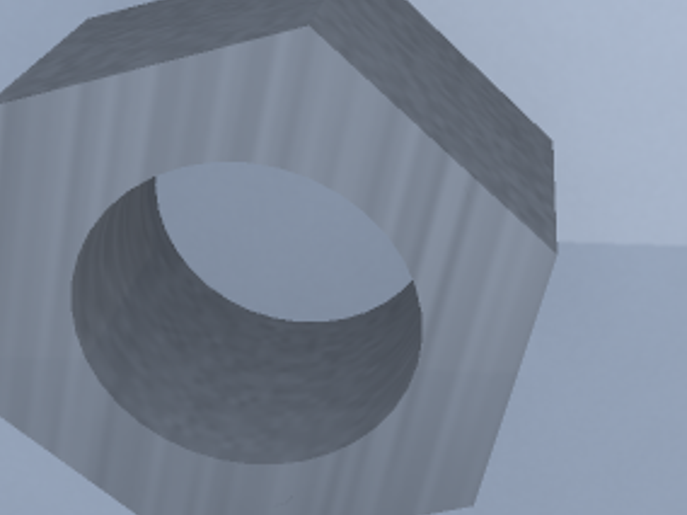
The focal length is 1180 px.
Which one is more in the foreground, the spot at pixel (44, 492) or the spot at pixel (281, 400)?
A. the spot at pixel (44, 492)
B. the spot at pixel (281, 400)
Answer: B
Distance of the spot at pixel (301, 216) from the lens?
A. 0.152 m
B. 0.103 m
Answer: B
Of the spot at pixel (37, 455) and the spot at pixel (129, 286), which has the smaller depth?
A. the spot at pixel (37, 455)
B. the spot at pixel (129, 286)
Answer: B
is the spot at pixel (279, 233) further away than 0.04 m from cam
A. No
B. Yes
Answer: B
